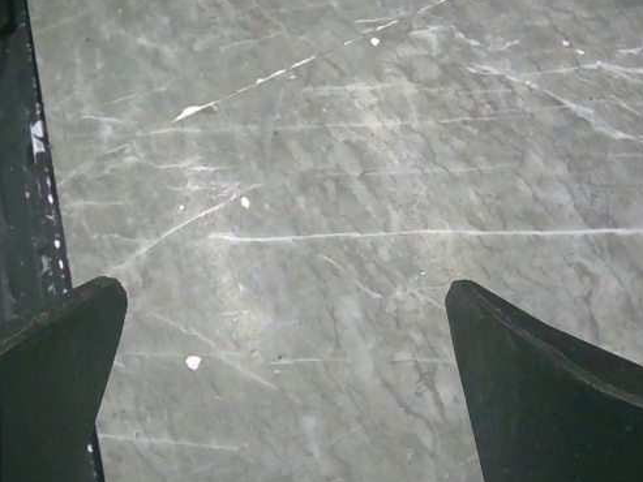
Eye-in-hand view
Of the spot at (622, 250) and the spot at (282, 13), which one is farther from the camera?
the spot at (282, 13)

How far is the spot at (437, 199) from where the picture was taken? (in centimeters)
34.4 cm

What's the z-distance of the spot at (553, 116) from the camera? (in centimeters)
34.3 cm

Give the depth of the spot at (504, 156) relative to the camera. (in centimeters)
34.3 cm

does the spot at (440, 186) sit further than 50 cm away from the lens
(yes/no)
no

i need the depth for the spot at (183, 442)
(in centimeters)
33.4 cm

